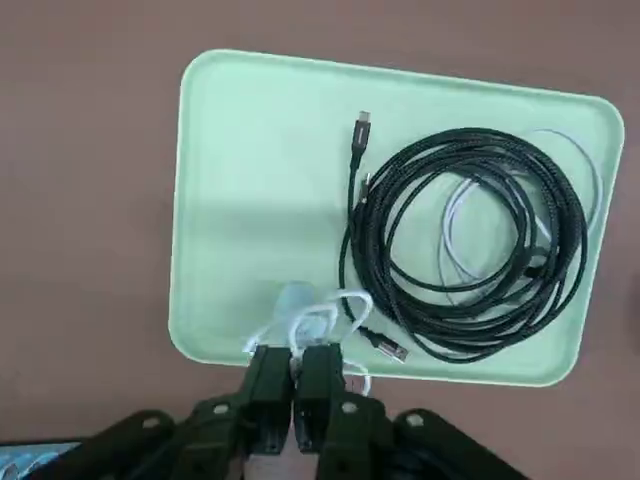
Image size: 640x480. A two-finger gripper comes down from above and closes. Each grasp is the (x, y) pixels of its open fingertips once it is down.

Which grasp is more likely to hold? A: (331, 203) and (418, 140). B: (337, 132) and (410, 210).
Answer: B

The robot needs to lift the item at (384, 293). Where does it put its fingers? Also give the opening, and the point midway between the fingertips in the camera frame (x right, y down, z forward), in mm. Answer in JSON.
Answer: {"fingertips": [[495, 240], [591, 219]], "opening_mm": 90, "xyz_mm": [197, -13, 344]}

